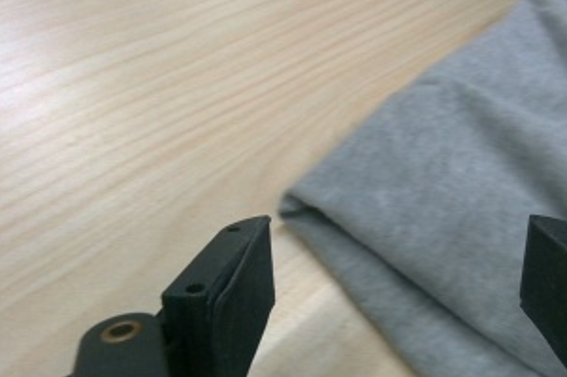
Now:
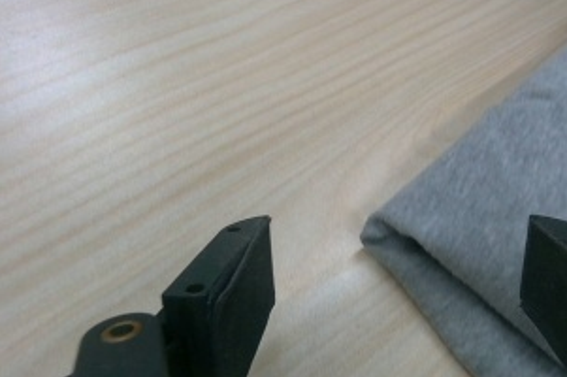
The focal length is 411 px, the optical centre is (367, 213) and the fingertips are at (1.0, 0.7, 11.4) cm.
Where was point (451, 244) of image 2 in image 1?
[349, 210]
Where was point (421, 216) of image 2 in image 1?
[324, 188]
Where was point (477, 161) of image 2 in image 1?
[372, 139]
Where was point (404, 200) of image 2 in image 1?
[310, 176]
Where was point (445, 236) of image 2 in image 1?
[344, 204]
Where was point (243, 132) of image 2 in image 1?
[178, 130]
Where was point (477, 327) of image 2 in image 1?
[378, 282]
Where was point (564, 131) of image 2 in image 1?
[449, 110]
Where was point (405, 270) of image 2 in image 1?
[317, 238]
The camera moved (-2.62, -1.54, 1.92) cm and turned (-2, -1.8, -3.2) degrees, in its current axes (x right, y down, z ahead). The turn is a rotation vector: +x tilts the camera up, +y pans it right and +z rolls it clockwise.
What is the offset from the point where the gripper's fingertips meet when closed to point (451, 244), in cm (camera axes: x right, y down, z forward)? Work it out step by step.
In image 1: (349, 210)
Lens distortion: small
With the camera's turn undone = (349, 210) rotated by (2, 1.8, 3.2) degrees = (363, 195)
Shift in x = 363 − 451 = -88 px
Pixels from centre = 363 − 367 = -4 px
Depth = (focal length × move right − pixels from centre × move ahead) ÷ shift = (411 × (-2.62) − (-4) × 1.92) ÷ (-88) = (-1076.82 − (-7.68)) ÷ (-88) = -1069.14 ÷ (-88) = 12.1 cm
Right of the camera = (x − centre x) × depth ÷ focal length = (451 − 367) × 12.1 ÷ 411 = 2.5 cm
Down from the camera = (y − centre y) × depth ÷ focal length = (244 − 213) × 12.1 ÷ 411 = 0.9 cm
From the fingertips = (right, down, depth) − fingertips = (2.5, 0.9, 12.1) − (1.0, 0.7, 11.4) = (1.5, 0.2, 0.7) cm
Between the fingers? maybe
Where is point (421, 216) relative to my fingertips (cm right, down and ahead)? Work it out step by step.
In image 1: (324, 188)
Lens distortion: small
With the camera's turn undone = (324, 188) rotated by (2, 1.8, 3.2) degrees = (339, 172)
Shift in x = 339 − 421 = -82 px
Pixels from centre = 339 − 367 = -28 px
Depth = (focal length × move right − pixels from centre × move ahead) ÷ shift = (411 × (-2.62) − (-28) × 1.92) ÷ (-82) = (-1076.82 − (-53.76)) ÷ (-82) = -1023.06 ÷ (-82) = 12.5 cm
Right of the camera = (x − centre x) × depth ÷ focal length = (421 − 367) × 12.5 ÷ 411 = 1.6 cm
Down from the camera = (y − centre y) × depth ÷ focal length = (216 − 213) × 12.5 ÷ 411 = 0.1 cm
From the fingertips = (right, down, depth) − fingertips = (1.6, 0.1, 12.5) − (1.0, 0.7, 11.4) = (0.6, -0.6, 1.1) cm
Between the fingers? maybe
